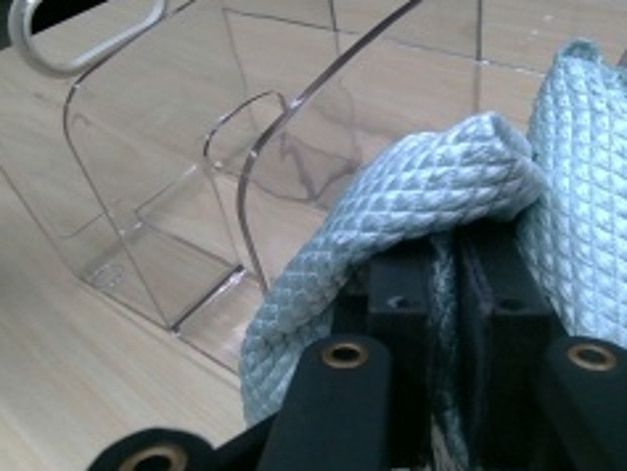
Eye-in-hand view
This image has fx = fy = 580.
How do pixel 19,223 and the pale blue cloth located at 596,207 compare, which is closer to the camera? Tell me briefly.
That would be the pale blue cloth located at 596,207.
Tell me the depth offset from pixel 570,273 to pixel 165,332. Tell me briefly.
The gap is 19.7 centimetres.
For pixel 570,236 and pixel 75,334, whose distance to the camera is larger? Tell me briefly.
Pixel 75,334 lies farther out.
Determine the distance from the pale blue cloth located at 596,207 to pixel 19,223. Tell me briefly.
Roughly 35.1 centimetres.
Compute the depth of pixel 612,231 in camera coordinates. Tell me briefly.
Somewhere near 8.1 centimetres.
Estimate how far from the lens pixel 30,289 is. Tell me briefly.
Maybe 31.7 centimetres.
